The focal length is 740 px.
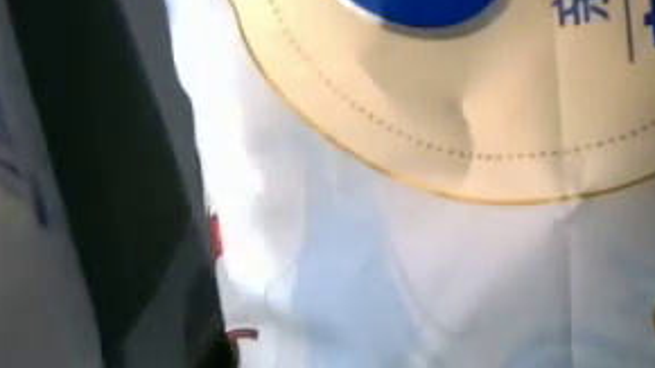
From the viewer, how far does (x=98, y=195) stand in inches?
7.39

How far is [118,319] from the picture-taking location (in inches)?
7.18

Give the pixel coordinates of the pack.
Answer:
(520, 296)

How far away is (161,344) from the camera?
182 millimetres

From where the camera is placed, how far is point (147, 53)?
0.194 m

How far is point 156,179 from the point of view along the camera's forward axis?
0.190m

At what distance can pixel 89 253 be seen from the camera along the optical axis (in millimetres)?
185

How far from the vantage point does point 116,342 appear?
0.181 metres
